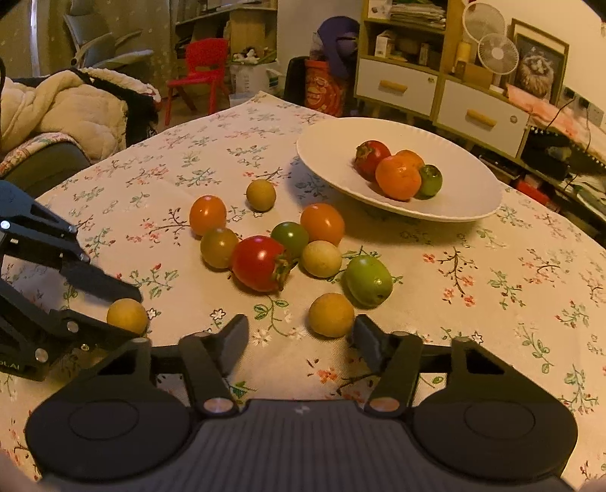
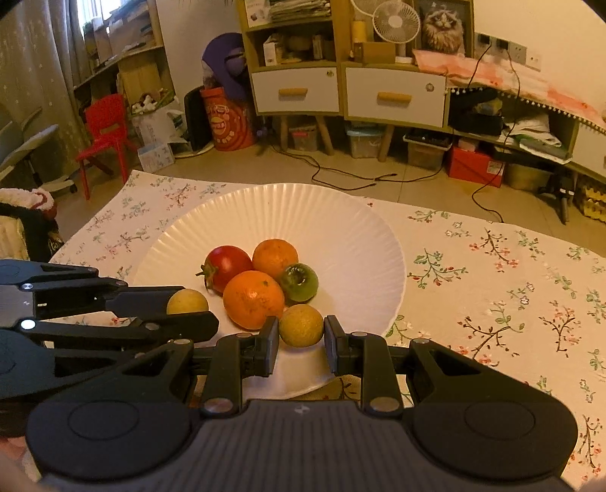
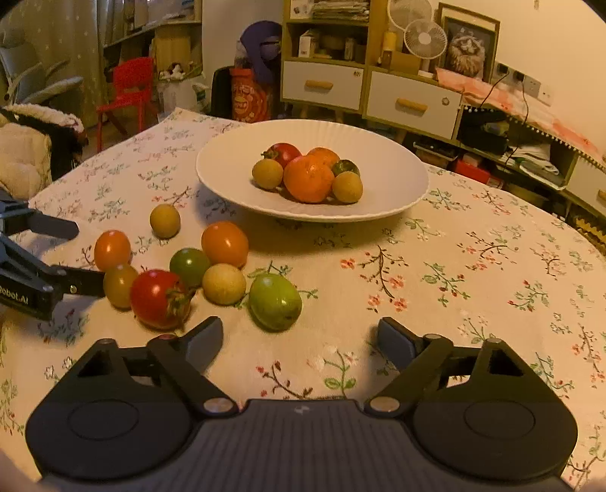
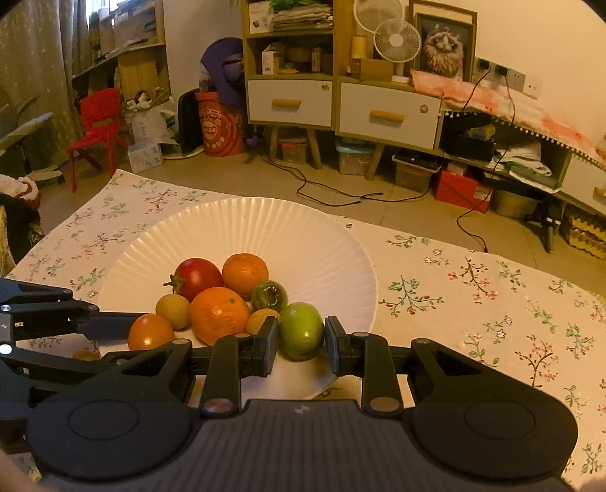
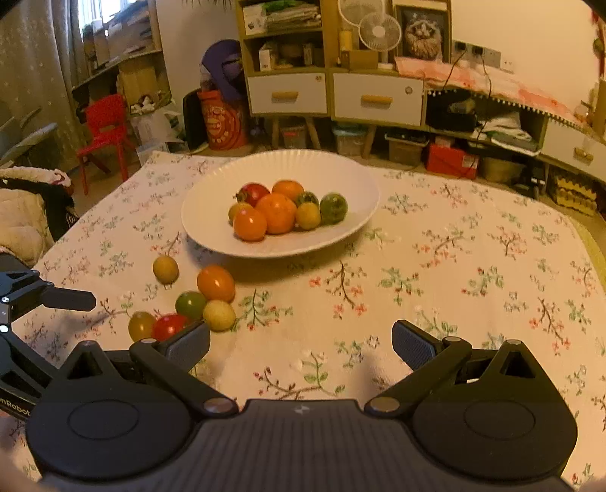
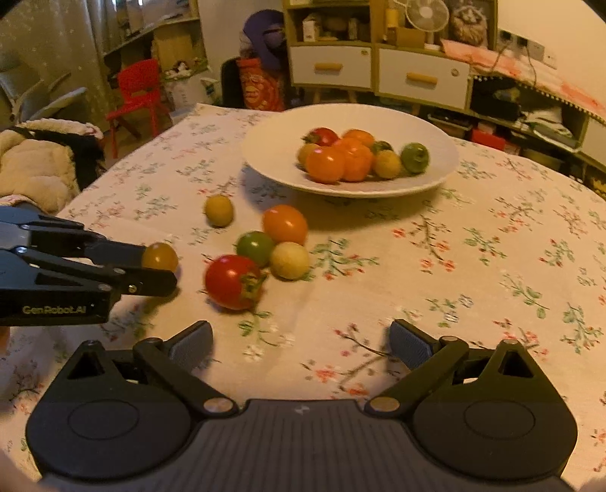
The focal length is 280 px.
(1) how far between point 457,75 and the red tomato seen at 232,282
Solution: Around 44.1in
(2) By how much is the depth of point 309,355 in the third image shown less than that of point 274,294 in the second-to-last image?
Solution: 3.7in
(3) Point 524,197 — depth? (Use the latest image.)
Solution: Around 9.1in
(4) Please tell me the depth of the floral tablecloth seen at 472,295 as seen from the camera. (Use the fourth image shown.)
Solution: Around 8.8in
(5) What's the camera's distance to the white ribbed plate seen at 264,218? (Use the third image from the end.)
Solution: Around 10.4in
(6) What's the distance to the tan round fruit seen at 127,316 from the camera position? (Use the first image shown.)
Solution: Around 5.5in
